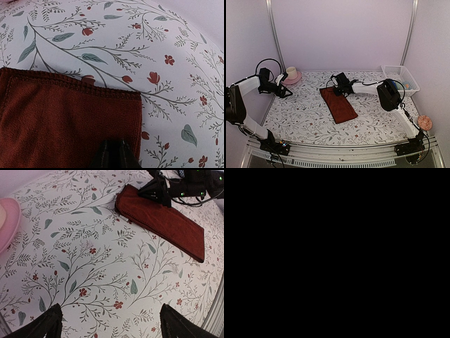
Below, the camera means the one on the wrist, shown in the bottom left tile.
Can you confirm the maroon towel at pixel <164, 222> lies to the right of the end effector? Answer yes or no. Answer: Yes
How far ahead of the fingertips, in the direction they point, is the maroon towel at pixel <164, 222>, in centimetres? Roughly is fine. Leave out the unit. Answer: 27
